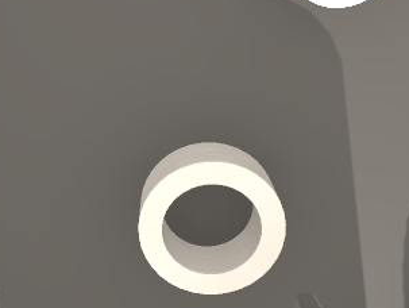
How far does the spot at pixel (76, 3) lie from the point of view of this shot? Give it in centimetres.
Its depth is about 18 cm.
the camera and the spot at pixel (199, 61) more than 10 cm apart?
Yes
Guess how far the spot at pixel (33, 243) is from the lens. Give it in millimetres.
Looks like 206 mm.
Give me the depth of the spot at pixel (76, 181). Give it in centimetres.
Roughly 20 cm from the viewpoint.
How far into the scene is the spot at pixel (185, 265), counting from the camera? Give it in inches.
8 in, roughly.
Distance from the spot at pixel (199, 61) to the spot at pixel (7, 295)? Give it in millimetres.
Around 113 mm.
